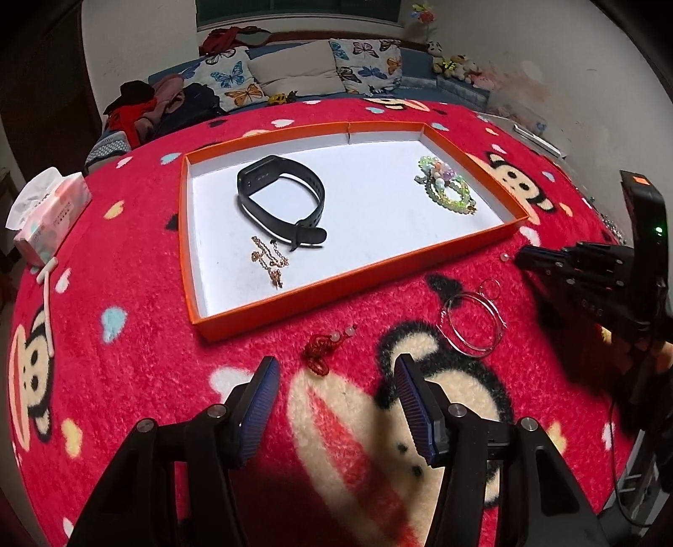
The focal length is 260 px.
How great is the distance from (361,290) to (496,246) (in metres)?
0.150

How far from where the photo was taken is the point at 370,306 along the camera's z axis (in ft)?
0.543

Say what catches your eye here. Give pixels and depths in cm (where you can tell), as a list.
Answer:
- gold chain [266, 258]
- orange tray [336, 290]: 15.1 cm
- black wristband [279, 197]: 21.0 cm
- tissue box [45, 210]
- red knot charm [321, 350]: 14.0 cm

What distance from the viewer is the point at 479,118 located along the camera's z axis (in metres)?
0.432

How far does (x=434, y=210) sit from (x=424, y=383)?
0.603 ft

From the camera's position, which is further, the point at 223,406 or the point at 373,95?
the point at 373,95

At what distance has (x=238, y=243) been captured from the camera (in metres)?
0.180

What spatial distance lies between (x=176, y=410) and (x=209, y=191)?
19.0 cm

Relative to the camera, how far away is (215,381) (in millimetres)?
132

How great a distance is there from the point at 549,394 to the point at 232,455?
209mm

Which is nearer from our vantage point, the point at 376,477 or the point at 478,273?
the point at 376,477

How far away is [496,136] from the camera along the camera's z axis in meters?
0.383

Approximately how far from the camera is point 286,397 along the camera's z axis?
0.132 metres

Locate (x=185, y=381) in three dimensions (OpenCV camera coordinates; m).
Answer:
(-0.091, 0.054, 0.129)

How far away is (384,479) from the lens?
0.365ft

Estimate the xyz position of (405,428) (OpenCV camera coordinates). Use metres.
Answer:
(0.038, 0.076, 0.127)

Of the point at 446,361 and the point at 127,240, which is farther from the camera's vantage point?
the point at 127,240

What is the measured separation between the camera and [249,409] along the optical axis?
0.080 m
